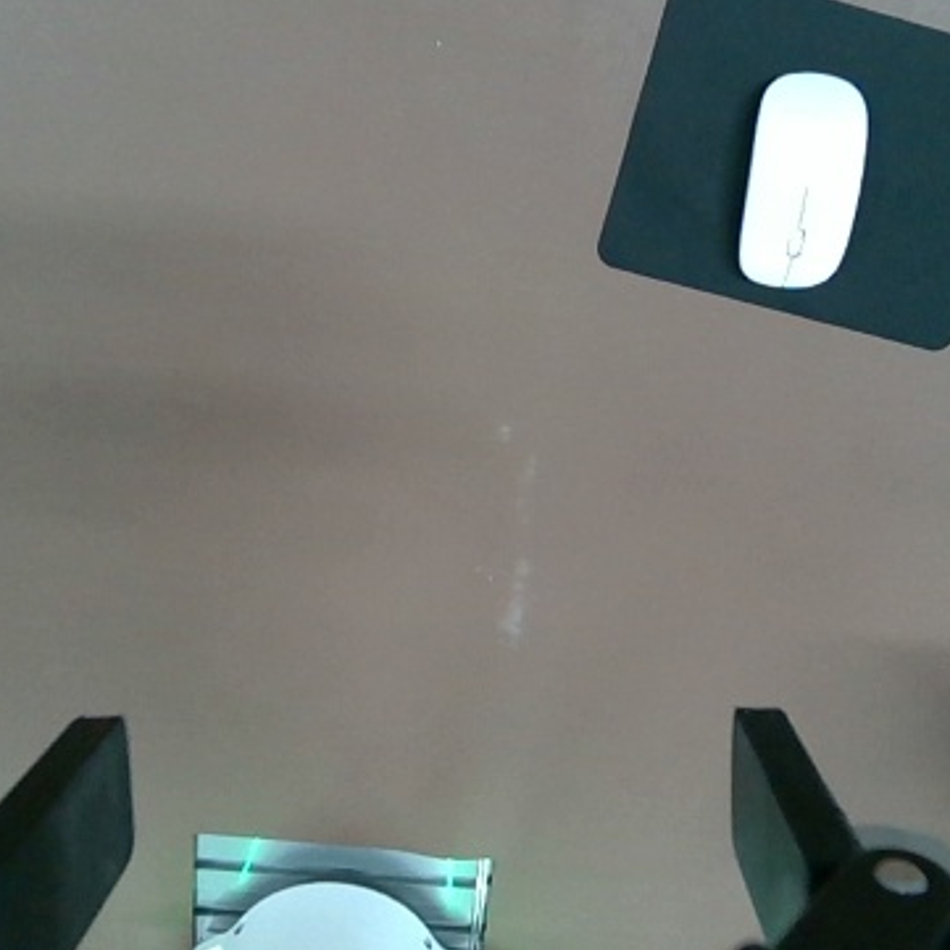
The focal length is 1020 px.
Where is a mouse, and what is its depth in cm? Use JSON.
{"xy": [811, 122], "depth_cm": 51.9}
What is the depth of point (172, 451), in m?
0.591
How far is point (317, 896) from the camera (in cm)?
65.6
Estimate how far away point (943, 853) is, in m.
0.666
